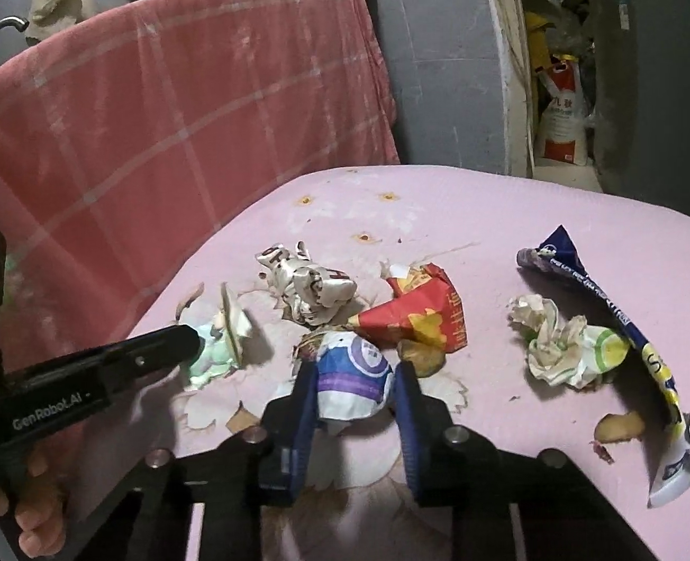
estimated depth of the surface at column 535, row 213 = 195 mm
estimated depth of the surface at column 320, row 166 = 414 mm
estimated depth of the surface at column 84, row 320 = 195 mm
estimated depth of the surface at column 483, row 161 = 586 mm
